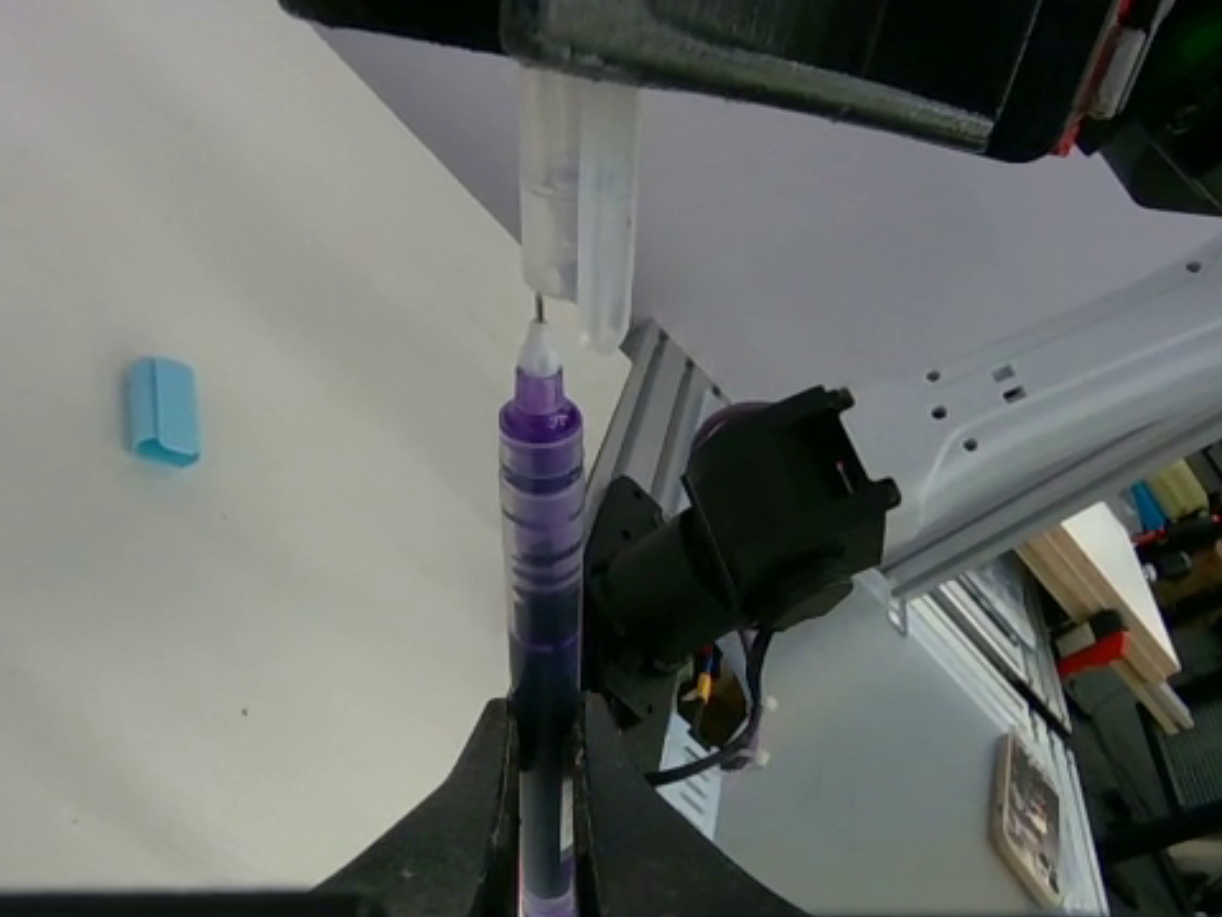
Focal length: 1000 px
> In a horizontally flipped copy of this image, which side of the small translucent pen cap at pixel (581, 126) would the light blue cap at pixel (164, 406) be on, left or right?
right
> Does the light blue cap at pixel (164, 406) miss out on being the more distant of it and the small translucent pen cap at pixel (581, 126) from the lens?
no
> If I want to set a napkin beside the light blue cap at pixel (164, 406) on the side facing the small translucent pen cap at pixel (581, 126), which side of the light blue cap at pixel (164, 406) is that in the image, right or left?
right
